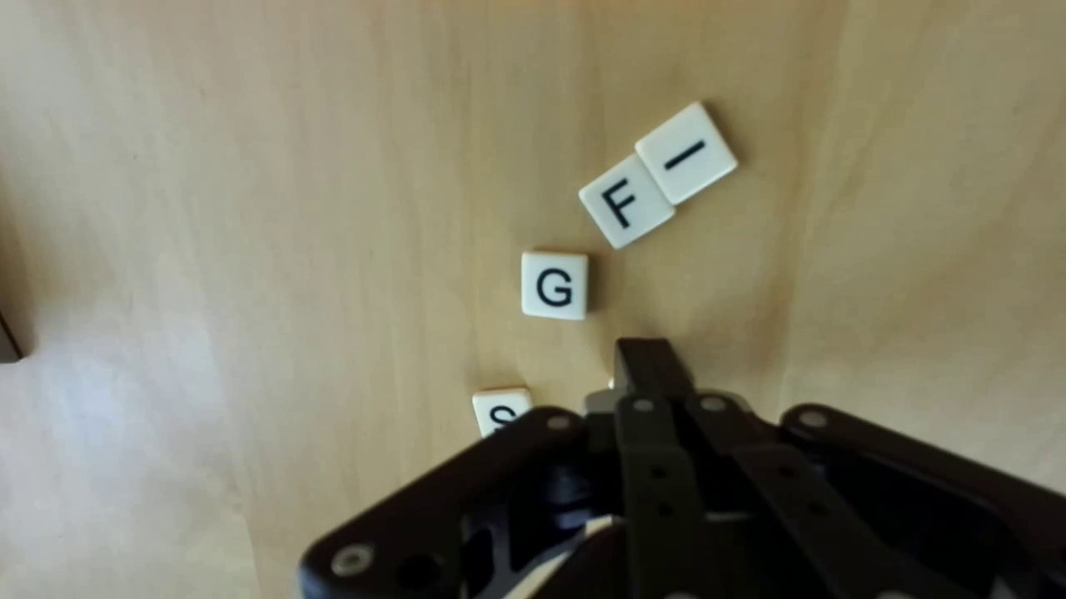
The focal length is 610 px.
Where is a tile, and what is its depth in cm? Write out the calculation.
Position in the image: (683, 150)
Edge pixels: (653, 176), (719, 132)
Span in pixels = √((719 - 653)² + (176 - 132)²) = 79 px
True span ≈ 1.8 cm
Depth = focal length · true span / span in pixels = 610 · 1.8 / 79 = 13.9 cm
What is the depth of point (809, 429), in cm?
11.8
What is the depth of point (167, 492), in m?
0.255
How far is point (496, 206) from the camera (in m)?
0.171
